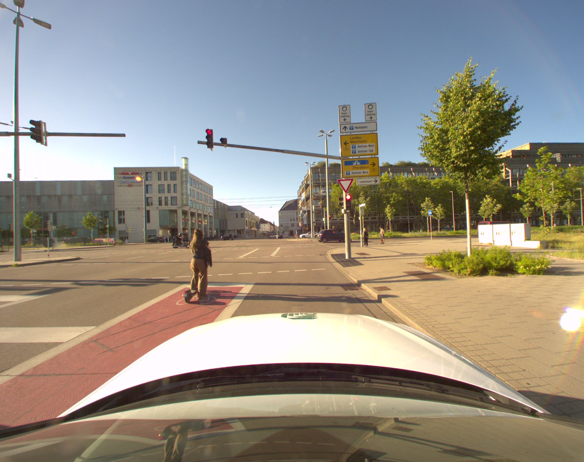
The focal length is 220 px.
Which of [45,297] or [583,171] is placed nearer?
[45,297]

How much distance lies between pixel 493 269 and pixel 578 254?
4.28 meters

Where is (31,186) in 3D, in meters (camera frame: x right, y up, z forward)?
(-71.00, 11.42, 58.68)

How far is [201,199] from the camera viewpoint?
3030 inches

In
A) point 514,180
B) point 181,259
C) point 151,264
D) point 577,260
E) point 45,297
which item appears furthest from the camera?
point 514,180

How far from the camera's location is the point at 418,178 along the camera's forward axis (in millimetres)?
59293

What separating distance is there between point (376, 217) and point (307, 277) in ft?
217

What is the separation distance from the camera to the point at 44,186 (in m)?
59.0

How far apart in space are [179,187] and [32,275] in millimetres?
59992

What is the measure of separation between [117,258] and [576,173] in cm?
10080

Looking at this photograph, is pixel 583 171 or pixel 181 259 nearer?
pixel 181 259

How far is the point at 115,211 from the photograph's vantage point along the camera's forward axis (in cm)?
6008

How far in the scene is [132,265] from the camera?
1046cm

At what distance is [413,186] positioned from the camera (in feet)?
203

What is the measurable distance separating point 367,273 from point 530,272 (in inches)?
165

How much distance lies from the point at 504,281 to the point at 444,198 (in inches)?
2486

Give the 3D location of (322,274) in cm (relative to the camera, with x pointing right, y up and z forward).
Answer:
(93, -151, 750)

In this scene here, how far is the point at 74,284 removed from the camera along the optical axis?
6572 mm

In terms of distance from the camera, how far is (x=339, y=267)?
8.87 meters

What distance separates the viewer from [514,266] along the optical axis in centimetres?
628

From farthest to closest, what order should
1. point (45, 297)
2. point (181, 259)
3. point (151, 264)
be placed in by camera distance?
1. point (181, 259)
2. point (151, 264)
3. point (45, 297)

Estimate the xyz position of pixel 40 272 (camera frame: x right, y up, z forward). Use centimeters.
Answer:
(-1026, -170, 878)

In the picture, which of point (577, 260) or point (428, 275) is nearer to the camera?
point (428, 275)
